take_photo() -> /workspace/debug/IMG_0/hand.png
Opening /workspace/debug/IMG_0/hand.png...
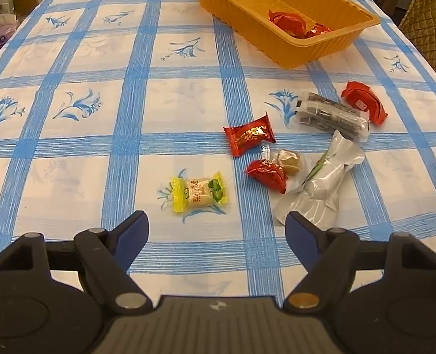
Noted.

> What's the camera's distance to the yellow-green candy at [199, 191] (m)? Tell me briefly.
Estimated at 0.250m.
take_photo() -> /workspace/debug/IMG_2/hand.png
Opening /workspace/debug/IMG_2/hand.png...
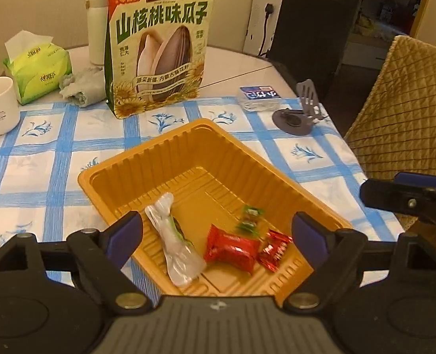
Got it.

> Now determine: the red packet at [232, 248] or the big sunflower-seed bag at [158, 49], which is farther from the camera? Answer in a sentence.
It's the big sunflower-seed bag.
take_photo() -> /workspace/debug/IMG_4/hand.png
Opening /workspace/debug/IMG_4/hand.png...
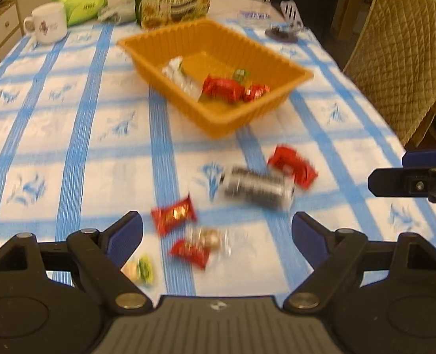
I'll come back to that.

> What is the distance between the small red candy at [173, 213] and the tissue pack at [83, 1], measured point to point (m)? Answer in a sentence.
I'd say 0.657m.
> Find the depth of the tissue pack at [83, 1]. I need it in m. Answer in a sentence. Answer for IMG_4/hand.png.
That's 0.617m.
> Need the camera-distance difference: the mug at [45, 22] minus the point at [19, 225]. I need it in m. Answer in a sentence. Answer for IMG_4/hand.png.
It's 0.232m farther away.
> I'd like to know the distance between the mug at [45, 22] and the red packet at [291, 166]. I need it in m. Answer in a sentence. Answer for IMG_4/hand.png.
It's about 0.608m.
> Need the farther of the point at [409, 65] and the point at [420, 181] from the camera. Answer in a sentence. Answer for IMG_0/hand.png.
That's the point at [409, 65].
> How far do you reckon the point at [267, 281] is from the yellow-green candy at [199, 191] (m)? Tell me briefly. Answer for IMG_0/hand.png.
About 0.094m apart.
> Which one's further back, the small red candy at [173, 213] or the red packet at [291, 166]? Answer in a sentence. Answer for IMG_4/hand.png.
I'd go with the red packet.
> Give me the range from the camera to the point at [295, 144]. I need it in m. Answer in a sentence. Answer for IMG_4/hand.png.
The depth is 0.423m.
